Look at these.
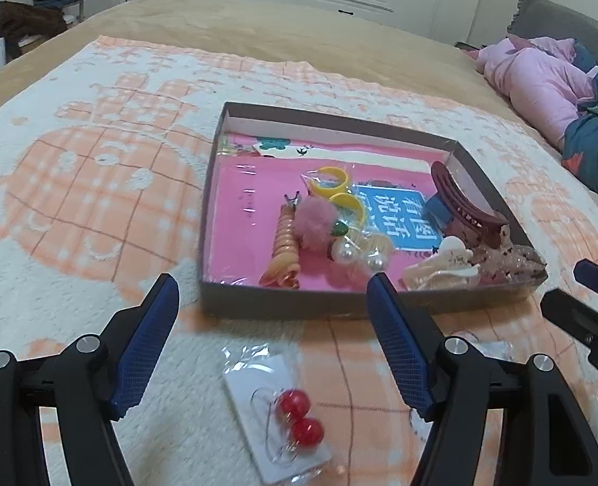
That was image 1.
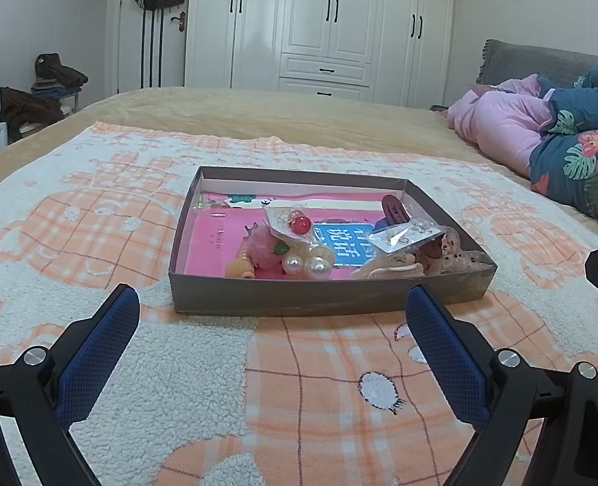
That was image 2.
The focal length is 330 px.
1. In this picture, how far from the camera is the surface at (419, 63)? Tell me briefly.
Roughly 252.4 cm.
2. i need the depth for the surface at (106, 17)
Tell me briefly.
Close to 229.9 cm.
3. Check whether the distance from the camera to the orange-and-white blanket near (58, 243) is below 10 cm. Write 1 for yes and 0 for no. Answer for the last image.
0
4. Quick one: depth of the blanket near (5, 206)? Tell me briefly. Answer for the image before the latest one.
Estimated at 20.1 cm.
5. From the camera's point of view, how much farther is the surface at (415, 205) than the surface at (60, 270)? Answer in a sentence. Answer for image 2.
I'd say 20.4 cm.
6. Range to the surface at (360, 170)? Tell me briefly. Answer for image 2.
56.7 cm, roughly.
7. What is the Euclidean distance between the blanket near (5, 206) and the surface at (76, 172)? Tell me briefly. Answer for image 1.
Estimated: 8.0 cm.
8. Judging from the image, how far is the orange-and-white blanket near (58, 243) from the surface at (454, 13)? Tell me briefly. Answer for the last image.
About 337.5 cm.
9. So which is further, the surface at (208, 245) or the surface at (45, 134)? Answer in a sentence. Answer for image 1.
The surface at (45, 134) is the more distant one.
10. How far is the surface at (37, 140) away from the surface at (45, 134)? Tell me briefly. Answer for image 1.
About 1.2 cm.
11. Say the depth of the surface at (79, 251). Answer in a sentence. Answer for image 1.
I'd estimate 20.2 cm.
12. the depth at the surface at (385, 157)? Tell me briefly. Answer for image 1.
Somewhere near 38.0 cm.
